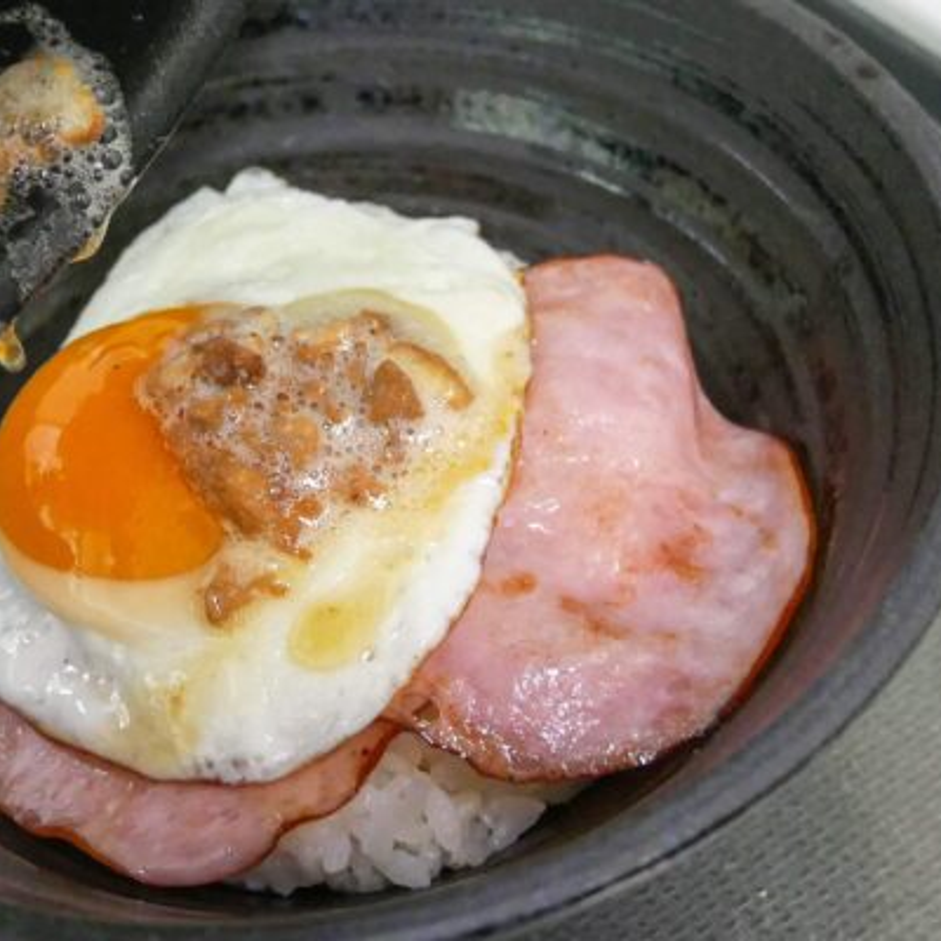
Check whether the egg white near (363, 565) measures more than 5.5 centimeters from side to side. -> Yes
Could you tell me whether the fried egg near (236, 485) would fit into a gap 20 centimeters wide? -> Yes
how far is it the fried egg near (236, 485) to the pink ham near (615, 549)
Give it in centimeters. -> About 6.0 centimeters
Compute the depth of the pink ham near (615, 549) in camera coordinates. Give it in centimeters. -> About 33.5 centimeters
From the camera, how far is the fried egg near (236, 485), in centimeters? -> About 32.9 centimeters
